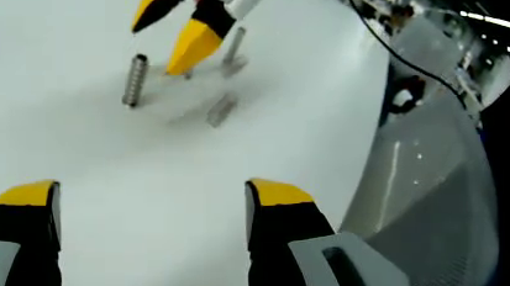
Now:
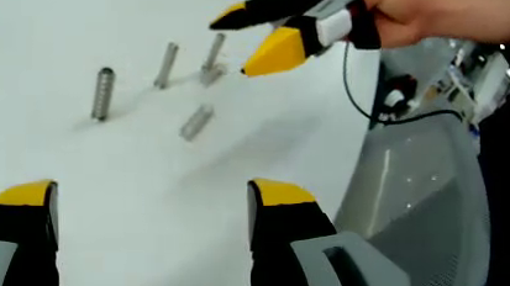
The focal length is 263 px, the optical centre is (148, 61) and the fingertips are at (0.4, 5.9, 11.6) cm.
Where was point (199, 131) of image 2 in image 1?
[224, 119]
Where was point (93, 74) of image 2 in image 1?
[125, 61]
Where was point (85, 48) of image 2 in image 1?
[112, 40]
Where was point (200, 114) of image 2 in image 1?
[225, 102]
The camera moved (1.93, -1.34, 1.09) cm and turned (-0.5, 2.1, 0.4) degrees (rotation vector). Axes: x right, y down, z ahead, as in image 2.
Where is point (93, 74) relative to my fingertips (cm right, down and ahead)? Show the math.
Match in image 1: (125, 61)
Lens distortion: too large to triangulate
Estimated depth: about 29.2 cm
Right of the camera: about -6.3 cm
Down from the camera: about 1.5 cm
Offset = (right, down, depth) - fingertips = (-6.3, 1.5, 29.2) - (0.4, 5.9, 11.6) = (-6.7, -4.4, 17.6) cm
Would closing now pinch that exact spot? no
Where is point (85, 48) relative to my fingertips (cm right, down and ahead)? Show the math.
Match in image 1: (112, 40)
Lens distortion: small
With the camera's turn undone = (112, 40) rotated by (0.5, -2.1, -0.4) degrees = (102, 38)
Disparity in x = 102 - 85 = 17 px
Pixels from centre = 102 - 148 = -46 px
Depth = (focal length * move right - pixels from centre * move ahead) / disparity = (263 * 1.93 - (-46) * 1.09) / 17 = (507.59 - (-50.14)) / 17 = 557.73 / 17 = 32.8 cm
Right of the camera = (x - centre x) * depth / focal length = (85 - 148) * 32.8 / 263 = -7.9 cm
Down from the camera = (y - centre y) * depth / focal length = (48 - 61) * 32.8 / 263 = -1.6 cm
Offset = (right, down, depth) - fingertips = (-7.9, -1.6, 32.8) - (0.4, 5.9, 11.6) = (-8.3, -7.5, 21.2) cm
Would closing now pinch that exact spot? no
